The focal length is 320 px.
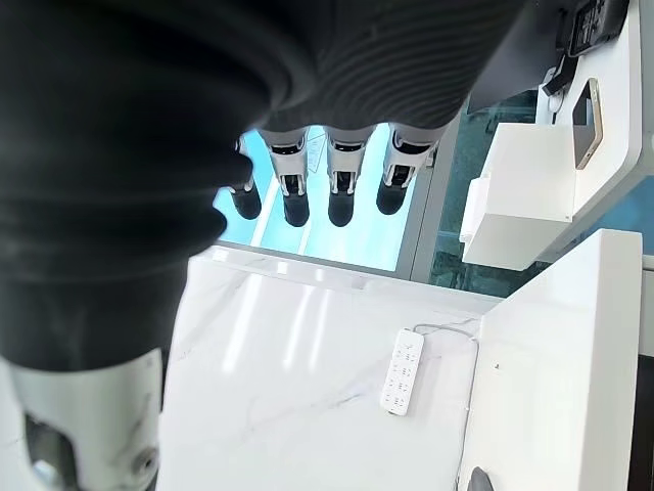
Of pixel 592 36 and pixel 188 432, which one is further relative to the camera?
pixel 188 432

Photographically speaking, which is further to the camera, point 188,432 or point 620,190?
point 188,432

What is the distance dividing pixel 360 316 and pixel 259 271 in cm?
36.3

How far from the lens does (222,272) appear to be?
108.0 cm

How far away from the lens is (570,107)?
65.3cm

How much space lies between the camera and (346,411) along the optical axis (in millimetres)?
869

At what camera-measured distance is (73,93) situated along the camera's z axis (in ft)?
0.130

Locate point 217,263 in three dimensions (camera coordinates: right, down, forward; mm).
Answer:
(-332, 11, 1097)

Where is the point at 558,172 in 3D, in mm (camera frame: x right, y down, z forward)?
(455, -163, 600)

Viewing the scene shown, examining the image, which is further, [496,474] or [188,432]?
[188,432]

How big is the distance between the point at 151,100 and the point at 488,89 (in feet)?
3.216

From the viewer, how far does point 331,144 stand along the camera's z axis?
5.22 inches

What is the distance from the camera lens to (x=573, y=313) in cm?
34.3

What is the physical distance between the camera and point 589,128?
0.524m

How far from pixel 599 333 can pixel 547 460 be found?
0.139 meters

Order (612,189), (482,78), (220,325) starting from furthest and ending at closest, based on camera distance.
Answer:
(220,325) > (482,78) > (612,189)

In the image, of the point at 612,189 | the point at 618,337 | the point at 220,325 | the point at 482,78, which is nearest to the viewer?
the point at 618,337

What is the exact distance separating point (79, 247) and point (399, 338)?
88.9cm

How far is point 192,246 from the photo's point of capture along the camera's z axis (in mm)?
61

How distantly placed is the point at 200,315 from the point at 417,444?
729 millimetres

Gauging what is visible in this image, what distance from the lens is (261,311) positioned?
39.84 inches

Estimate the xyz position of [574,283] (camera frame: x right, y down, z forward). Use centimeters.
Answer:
(28.8, 2.6, 35.6)
